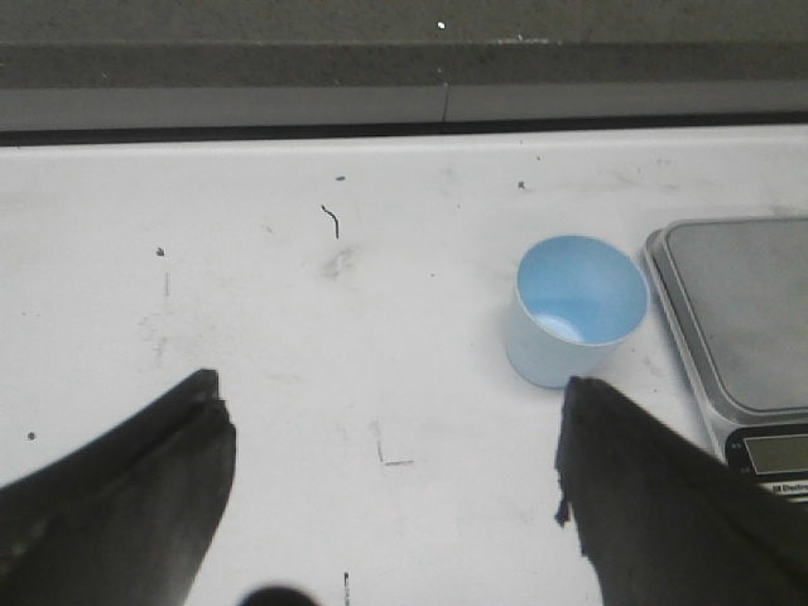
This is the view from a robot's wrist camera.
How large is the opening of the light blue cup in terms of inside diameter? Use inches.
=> 2.8 inches
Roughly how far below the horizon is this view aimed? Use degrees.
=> 58°
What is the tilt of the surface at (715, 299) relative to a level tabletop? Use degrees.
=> 3°
